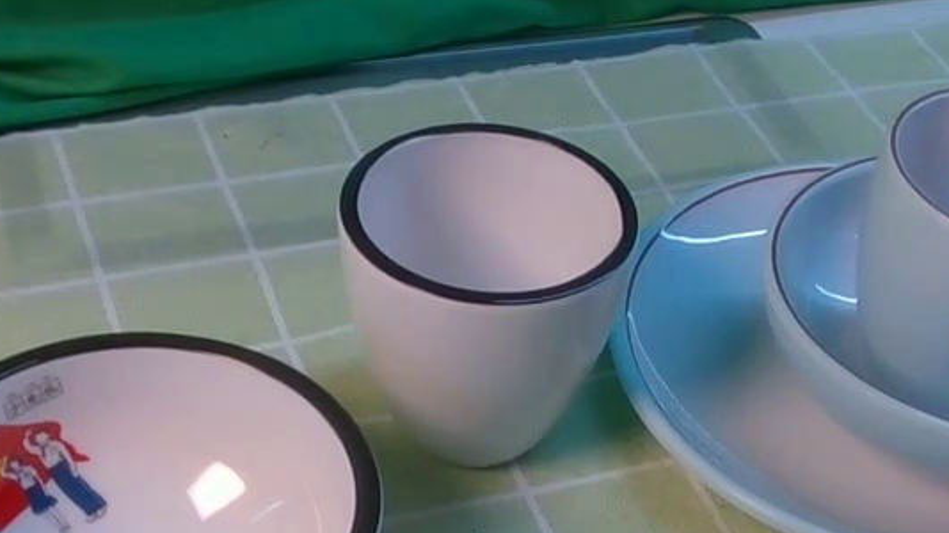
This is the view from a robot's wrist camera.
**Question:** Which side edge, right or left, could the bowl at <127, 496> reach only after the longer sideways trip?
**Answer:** right

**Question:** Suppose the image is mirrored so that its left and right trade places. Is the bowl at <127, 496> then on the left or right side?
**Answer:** right

